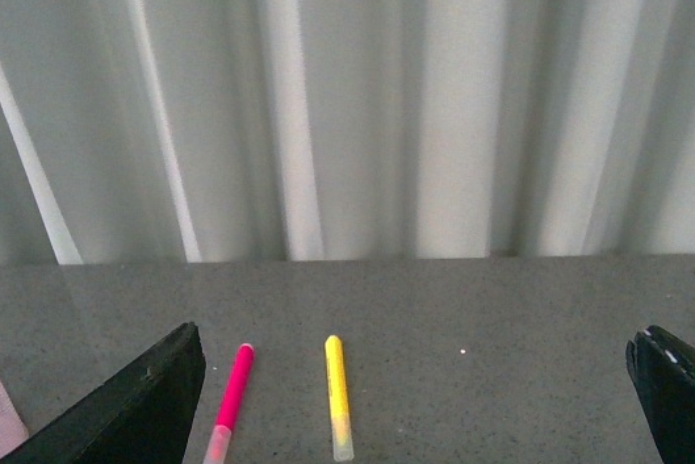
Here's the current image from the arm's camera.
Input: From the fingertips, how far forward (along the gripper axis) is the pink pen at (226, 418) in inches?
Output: around 8.5 inches
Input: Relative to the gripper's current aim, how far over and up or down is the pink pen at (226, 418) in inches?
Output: left: 4.9 inches, down: 11.2 inches
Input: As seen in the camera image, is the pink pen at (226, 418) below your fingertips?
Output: yes
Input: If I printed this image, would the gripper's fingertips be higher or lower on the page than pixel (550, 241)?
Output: lower
